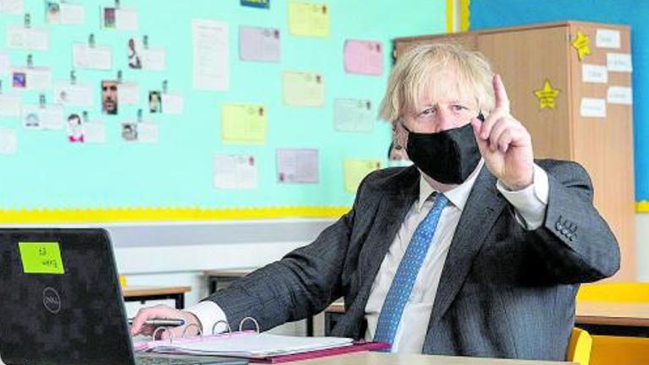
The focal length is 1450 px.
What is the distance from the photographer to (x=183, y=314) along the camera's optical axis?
2.77 meters

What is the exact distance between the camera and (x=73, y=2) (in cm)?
554

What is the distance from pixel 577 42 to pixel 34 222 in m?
2.42

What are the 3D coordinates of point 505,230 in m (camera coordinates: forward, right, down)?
(2.75, 0.34, 0.09)

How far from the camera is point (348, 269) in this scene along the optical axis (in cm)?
304

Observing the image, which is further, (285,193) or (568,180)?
(285,193)

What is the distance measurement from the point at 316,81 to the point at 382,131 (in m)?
0.48

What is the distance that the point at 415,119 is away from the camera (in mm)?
2867

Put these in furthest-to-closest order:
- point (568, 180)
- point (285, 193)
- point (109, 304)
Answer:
point (285, 193)
point (568, 180)
point (109, 304)

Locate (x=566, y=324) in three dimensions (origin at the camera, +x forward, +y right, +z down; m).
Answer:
(2.72, 0.46, 0.27)

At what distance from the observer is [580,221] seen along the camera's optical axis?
2.55m

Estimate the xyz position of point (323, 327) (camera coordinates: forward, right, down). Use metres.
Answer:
(6.15, -0.01, 0.62)

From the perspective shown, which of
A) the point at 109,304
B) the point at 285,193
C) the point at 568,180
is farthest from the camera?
the point at 285,193

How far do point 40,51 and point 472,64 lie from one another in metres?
2.91

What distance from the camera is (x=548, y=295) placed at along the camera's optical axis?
2704 mm

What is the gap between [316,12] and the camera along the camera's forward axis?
254 inches

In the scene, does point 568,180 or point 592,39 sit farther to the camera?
point 592,39

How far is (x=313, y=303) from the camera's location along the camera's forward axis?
3044 millimetres

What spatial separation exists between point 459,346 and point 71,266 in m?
0.82

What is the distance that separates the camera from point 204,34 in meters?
5.99

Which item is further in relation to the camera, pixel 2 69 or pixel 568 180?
pixel 2 69

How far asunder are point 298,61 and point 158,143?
889 mm

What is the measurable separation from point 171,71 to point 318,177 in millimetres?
917
